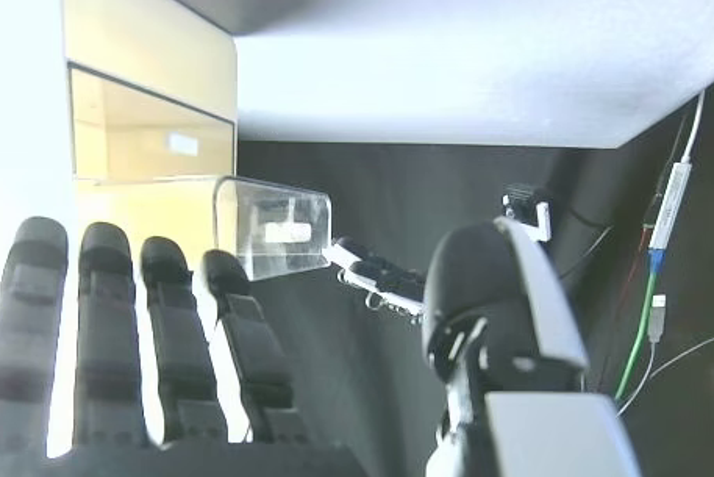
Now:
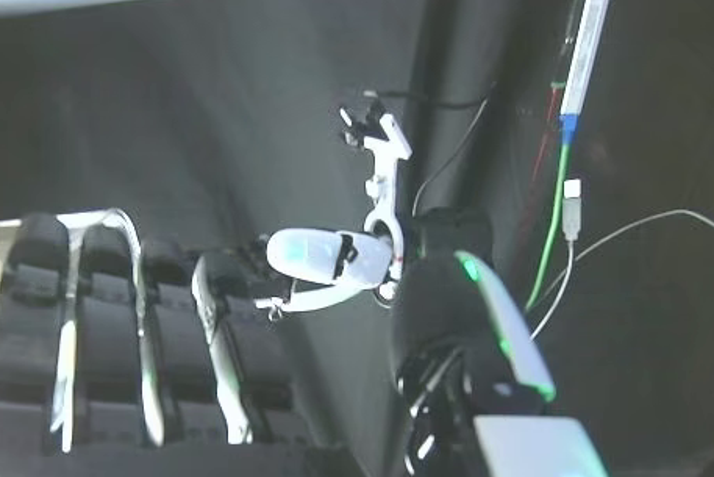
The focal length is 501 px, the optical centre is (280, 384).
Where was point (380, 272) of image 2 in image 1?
hidden
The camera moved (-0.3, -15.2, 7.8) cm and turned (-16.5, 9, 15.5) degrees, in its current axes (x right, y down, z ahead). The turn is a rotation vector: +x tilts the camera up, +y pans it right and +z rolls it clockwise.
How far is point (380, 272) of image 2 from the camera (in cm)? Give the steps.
Same point in image 1: hidden, so can't triangulate
Estimated depth ≈ 41.0 cm
